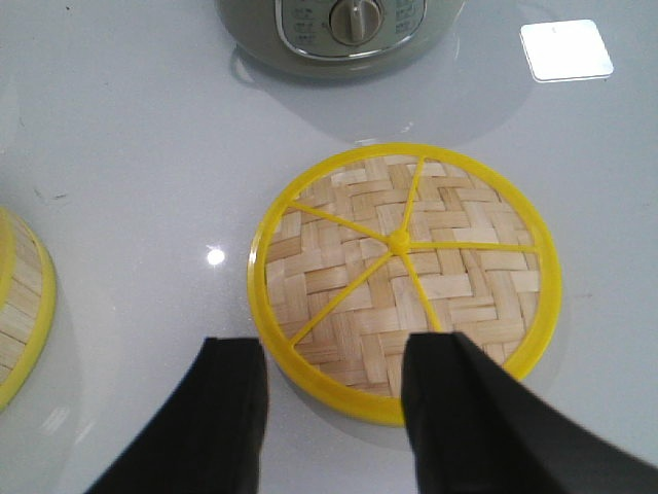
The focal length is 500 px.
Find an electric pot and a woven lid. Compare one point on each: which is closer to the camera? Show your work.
Electric pot: pixel (316, 38), depth ≈ 41.6 cm
Woven lid: pixel (394, 241), depth ≈ 34.9 cm
Depths: 34.9 < 41.6
Closer to the camera: woven lid
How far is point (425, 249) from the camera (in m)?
0.349
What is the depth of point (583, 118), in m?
0.448
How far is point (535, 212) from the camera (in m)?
0.381
